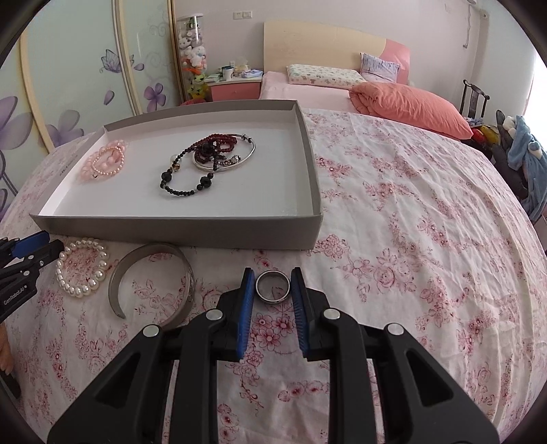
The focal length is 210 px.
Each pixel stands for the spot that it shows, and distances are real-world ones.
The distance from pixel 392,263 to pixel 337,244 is 0.05 m.
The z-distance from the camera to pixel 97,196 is 0.18 m.
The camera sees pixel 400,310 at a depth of 0.11 m.
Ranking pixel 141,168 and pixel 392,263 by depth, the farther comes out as pixel 141,168.
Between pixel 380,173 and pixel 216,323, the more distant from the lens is pixel 380,173.
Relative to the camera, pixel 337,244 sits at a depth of 0.15 m.
